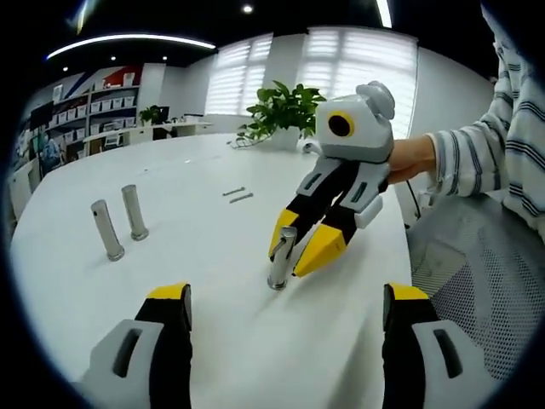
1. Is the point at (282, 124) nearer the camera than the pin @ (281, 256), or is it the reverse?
The pin @ (281, 256)
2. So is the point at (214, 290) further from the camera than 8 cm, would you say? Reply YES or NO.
YES
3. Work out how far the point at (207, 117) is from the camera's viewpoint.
Roughly 354.0 cm
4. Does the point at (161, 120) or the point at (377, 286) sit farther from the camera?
The point at (161, 120)
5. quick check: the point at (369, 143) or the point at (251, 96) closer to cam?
The point at (369, 143)
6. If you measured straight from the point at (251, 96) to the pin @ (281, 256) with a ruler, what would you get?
Roughly 344.5 cm
